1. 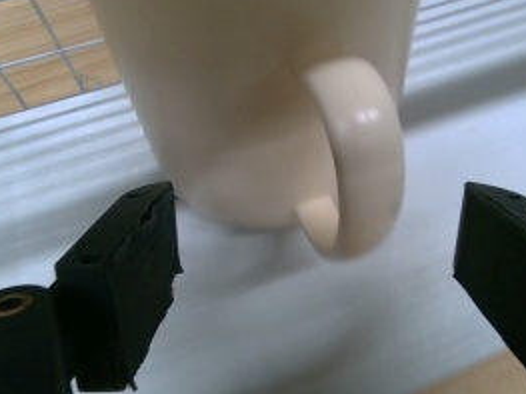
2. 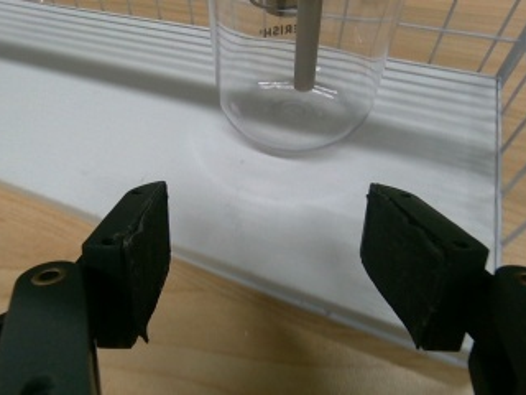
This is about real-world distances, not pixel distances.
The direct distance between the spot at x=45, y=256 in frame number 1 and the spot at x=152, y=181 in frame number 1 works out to 1.7 inches.
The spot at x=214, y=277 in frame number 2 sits 5.8 inches from the camera.
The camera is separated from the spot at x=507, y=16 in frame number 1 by 7.5 inches.
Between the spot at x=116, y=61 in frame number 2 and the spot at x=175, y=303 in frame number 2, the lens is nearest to the spot at x=175, y=303 in frame number 2.
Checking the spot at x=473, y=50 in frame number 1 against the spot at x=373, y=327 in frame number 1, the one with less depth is the spot at x=373, y=327 in frame number 1.
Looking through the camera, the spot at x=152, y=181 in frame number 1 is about 6.3 inches away.
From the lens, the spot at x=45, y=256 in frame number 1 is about 5.8 inches away.
